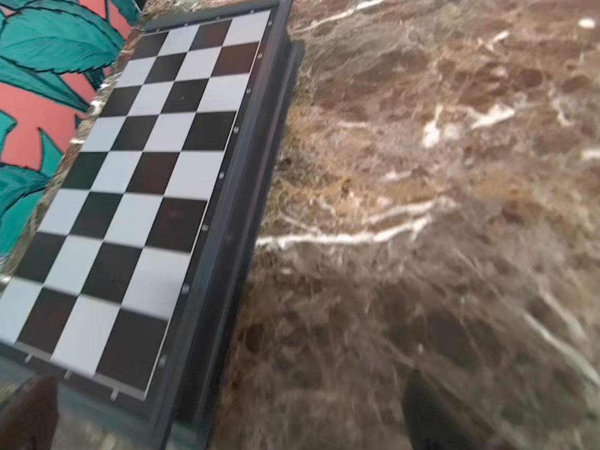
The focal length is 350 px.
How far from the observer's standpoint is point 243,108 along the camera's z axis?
192 millimetres

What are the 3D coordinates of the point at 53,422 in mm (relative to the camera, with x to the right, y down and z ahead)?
(-65, 49, 87)

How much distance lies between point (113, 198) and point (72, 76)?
0.239m

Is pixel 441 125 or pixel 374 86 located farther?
pixel 374 86

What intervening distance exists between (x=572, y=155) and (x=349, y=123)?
0.329ft

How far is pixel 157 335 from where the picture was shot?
14.3 cm

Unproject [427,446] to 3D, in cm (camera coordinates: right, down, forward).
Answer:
(2.9, 4.9, 9.9)

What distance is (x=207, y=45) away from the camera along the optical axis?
0.744 feet

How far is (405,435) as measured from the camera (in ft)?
0.489

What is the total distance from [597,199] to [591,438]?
3.36 inches

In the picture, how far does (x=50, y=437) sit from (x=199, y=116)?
0.157 metres

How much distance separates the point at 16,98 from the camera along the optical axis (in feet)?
0.877

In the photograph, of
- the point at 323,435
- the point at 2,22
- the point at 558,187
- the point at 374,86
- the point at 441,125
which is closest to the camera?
the point at 323,435

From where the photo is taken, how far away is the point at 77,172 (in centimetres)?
20.0

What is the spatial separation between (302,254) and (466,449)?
0.368 ft

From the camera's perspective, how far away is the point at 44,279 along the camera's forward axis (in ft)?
0.551

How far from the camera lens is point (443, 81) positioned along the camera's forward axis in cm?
21.8

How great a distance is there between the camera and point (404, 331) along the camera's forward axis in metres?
0.164

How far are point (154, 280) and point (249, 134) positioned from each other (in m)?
0.084

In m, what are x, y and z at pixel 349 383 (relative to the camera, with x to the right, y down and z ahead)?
(0.018, 0.059, 0.159)

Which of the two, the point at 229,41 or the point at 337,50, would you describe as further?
the point at 337,50

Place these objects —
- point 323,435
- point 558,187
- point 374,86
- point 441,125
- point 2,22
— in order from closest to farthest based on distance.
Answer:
point 323,435 < point 558,187 < point 441,125 < point 374,86 < point 2,22

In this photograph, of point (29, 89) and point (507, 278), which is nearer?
point (507, 278)
